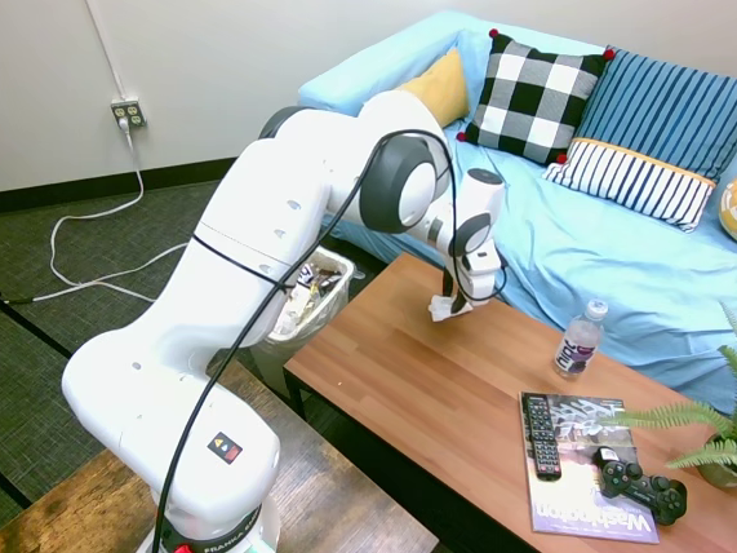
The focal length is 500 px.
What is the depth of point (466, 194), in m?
0.893
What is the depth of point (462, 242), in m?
0.872
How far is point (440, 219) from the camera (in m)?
0.881
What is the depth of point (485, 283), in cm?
98.3
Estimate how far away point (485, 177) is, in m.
0.904
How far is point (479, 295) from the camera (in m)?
0.995
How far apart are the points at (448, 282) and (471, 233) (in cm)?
27.8
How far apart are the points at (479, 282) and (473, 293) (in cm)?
2.8
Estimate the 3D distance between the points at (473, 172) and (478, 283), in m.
0.214
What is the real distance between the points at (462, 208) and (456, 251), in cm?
7.5
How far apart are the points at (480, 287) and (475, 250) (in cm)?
10.4
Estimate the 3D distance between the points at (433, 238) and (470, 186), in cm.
11.4
